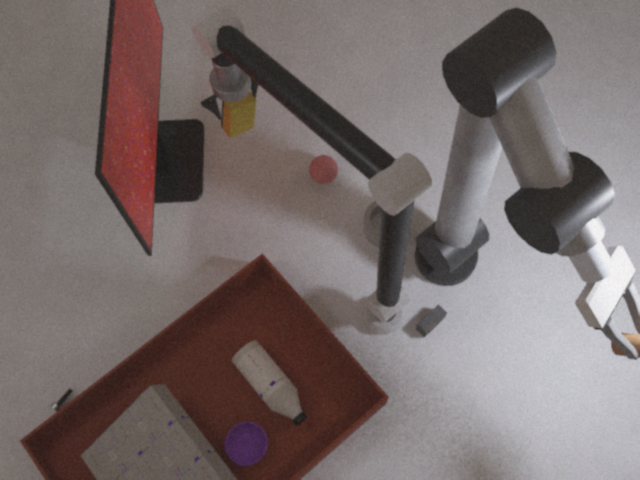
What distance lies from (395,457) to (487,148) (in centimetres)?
67.1

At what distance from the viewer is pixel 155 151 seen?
5.129 feet

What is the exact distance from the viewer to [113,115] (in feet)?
4.10

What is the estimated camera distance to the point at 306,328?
1547 mm

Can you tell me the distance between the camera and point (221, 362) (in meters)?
1.52

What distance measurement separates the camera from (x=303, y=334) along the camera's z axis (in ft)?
5.06

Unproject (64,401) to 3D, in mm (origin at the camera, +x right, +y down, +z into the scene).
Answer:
(-530, 335, 1500)

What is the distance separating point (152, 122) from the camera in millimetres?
1548

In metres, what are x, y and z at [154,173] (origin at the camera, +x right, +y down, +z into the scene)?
(-0.353, -0.142, 1.544)

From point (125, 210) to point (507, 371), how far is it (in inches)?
32.88

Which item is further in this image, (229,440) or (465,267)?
(465,267)

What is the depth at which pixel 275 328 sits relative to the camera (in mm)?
1548

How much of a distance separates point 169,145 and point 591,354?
1057mm

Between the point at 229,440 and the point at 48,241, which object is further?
the point at 48,241

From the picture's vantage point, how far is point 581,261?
1.07 metres

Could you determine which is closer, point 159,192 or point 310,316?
point 310,316

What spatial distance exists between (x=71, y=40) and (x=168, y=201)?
0.55 meters
